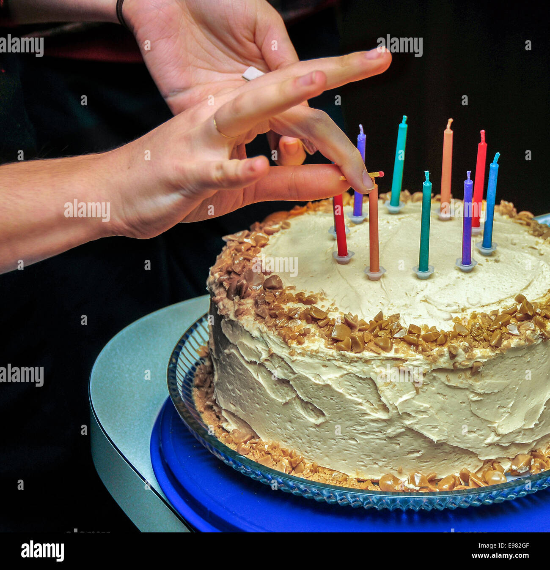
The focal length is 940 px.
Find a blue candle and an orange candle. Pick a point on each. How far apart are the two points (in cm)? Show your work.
Blue candle: pixel (425, 225), depth: about 54.3 cm
Orange candle: pixel (373, 238), depth: about 54.8 cm
Difference across the image: about 3.0 cm
Depth difference = 54.8 - 54.3 = 0.5 cm
Total distance = sqrt(difference across the image^2 + depth difference^2) = sqrt(3.0^2 + 0.5^2) = 3.0 cm
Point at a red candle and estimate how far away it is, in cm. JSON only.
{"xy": [479, 183], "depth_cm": 60.6}
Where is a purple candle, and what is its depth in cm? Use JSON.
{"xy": [466, 223], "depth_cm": 55.0}
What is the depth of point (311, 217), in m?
0.661
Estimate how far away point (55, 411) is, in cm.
80.1
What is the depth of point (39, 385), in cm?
78.7
